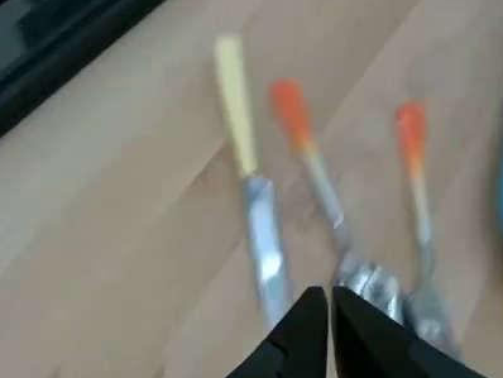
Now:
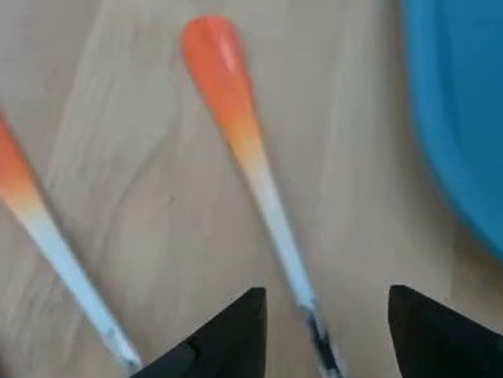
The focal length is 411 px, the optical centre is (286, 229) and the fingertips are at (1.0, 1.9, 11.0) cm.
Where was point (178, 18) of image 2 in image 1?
[399, 96]
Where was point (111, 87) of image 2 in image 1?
[358, 114]
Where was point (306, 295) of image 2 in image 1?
[426, 236]
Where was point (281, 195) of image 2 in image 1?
[426, 192]
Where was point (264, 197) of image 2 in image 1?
[417, 191]
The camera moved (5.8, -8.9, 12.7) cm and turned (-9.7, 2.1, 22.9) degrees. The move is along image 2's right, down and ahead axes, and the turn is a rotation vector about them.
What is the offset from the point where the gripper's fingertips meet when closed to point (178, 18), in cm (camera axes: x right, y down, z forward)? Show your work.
In image 1: (399, 96)
Lens distortion: small
Without the rotation = (399, 96) rotated by (9.7, -2.1, -22.9) degrees = (313, -17)
Parallax in x = 313 − 178 = 135 px
Pixels from centre = 313 − 286 = 27 px
Depth = (focal length × move right − pixels from centre × move ahead) ÷ parallax = (411 × 5.8 − 27 × 12.7) ÷ 135 = (2383.8 − 342.9) ÷ 135 = 2040.9 ÷ 135 = 15.1 cm
Right of the camera = (x − centre x) × depth ÷ focal length = (178 − 286) × 15.1 ÷ 411 = -4.0 cm
Down from the camera = (y − centre y) × depth ÷ focal length = (18 − 229) × 15.1 ÷ 411 = -7.8 cm
From the fingertips = (right, down, depth) − fingertips = (-4.0, -7.8, 15.1) − (1.0, 1.9, 11.0) = (-5.0, -9.7, 4.1) cm
Between the fingers? no
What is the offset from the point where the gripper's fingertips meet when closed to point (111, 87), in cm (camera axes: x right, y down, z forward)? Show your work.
In image 1: (358, 114)
Lens distortion: small
Without the rotation = (358, 114) rotated by (9.7, -2.1, -22.9) degrees = (279, 19)
Parallax in x = 279 − 111 = 168 px
Pixels from centre = 279 − 286 = -7 px
Depth = (focal length × move right − pixels from centre × move ahead) ÷ parallax = (411 × 5.8 − (-7) × 12.7) ÷ 168 = (2383.8 − (-88.9)) ÷ 168 = 2472.7 ÷ 168 = 14.7 cm
Right of the camera = (x − centre x) × depth ÷ focal length = (111 − 286) × 14.7 ÷ 411 = -6.3 cm
Down from the camera = (y − centre y) × depth ÷ focal length = (87 − 229) × 14.7 ÷ 411 = -5.1 cm
From the fingertips = (right, down, depth) − fingertips = (-6.3, -5.1, 14.7) − (1.0, 1.9, 11.0) = (-7.3, -7.0, 3.7) cm
Between the fingers? no
